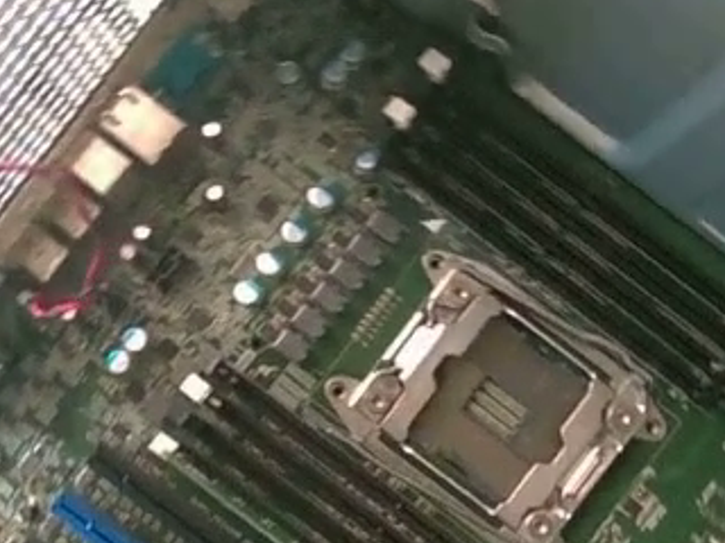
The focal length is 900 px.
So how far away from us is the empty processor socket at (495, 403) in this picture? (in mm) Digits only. 308
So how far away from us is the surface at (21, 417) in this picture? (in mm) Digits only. 306
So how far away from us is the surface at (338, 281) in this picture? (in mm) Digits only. 307
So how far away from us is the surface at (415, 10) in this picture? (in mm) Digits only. 322
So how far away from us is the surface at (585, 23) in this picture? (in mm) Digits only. 261
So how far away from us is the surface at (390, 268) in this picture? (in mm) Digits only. 315
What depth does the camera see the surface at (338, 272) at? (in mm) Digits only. 308
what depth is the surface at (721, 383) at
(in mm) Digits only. 303
